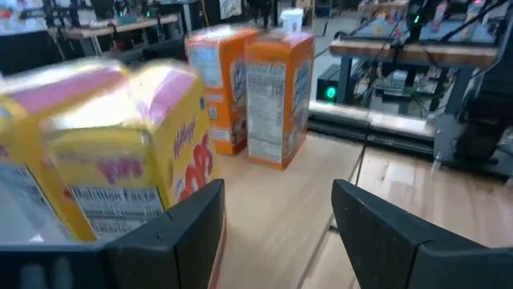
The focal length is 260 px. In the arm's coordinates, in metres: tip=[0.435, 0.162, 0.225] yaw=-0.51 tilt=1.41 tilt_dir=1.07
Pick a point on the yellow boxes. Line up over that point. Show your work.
Yellow boxes: pixel (120, 152)
Going straight down, the gripper lands: below the image
Gap right in the image ≈ -0.056 m
Gap up in the image ≈ -0.010 m, after correcting for the viewing angle (in raw pixels, the point is above the landing spot)
Image right, in the arm's axes = (cos(yaw), sin(yaw)) = (cos(-0.51), sin(-0.51)) = (0.873, -0.488)
Image up, in the arm's axes = (-sin(yaw), cos(yaw)) = (0.488, 0.873)
Move = gap right · image right + gap up · image up = -0.056 · (0.873, -0.488) + (-0.010) · (0.488, 0.873) = (-0.054, 0.019) m
Goal = tip + move = (0.435, 0.162) + (-0.054, 0.019) = (0.381, 0.181) m
Length of the move = √((-0.054)² + 0.019²) = 0.057 m
Lined up before moving (within 0.02 m)? 0.057 ≥ 0.02, so no
